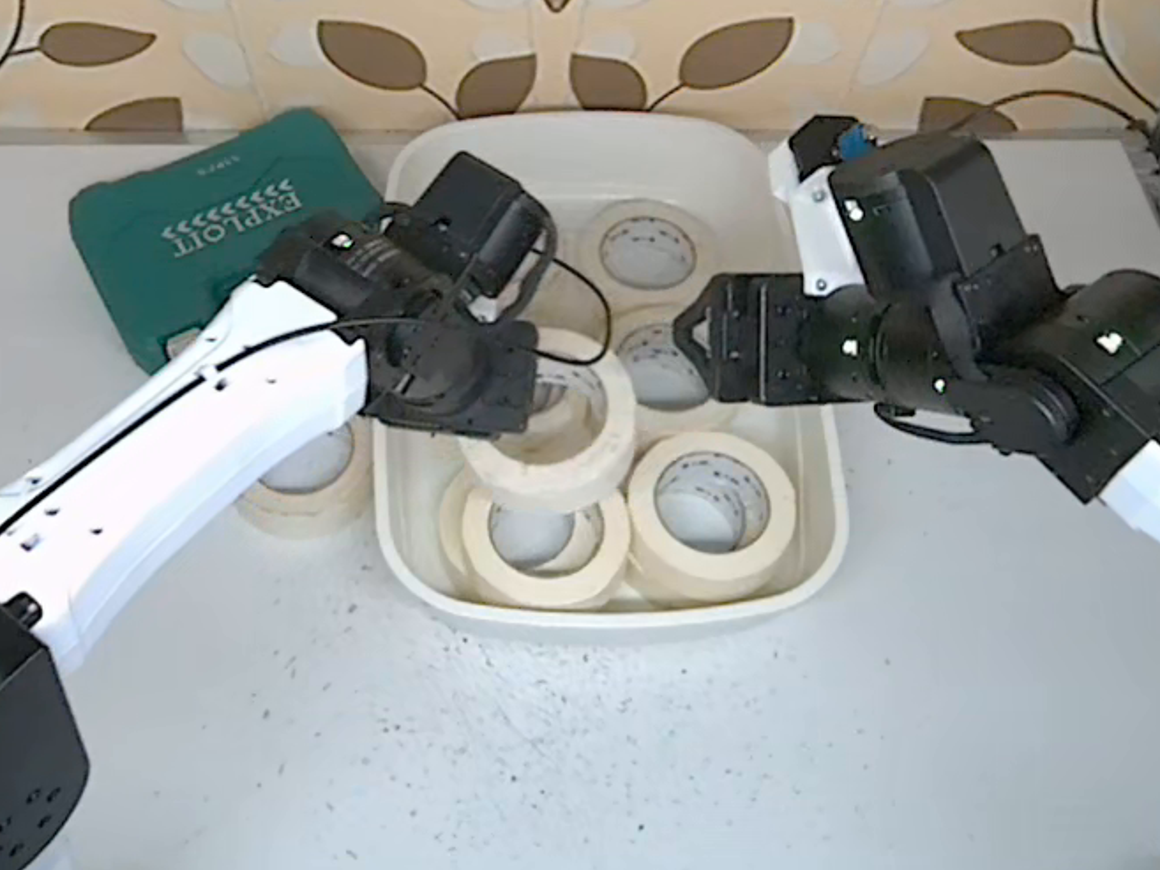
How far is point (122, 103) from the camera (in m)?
1.25
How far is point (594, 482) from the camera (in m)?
0.78
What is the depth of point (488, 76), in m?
1.22
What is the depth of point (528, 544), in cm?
96.0
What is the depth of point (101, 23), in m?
1.16
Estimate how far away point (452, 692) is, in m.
0.90
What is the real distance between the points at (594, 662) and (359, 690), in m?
0.17
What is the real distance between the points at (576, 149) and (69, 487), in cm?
83.9
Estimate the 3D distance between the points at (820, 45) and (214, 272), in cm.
58.1
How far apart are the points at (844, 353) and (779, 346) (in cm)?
3.8
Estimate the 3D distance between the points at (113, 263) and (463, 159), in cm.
53.3
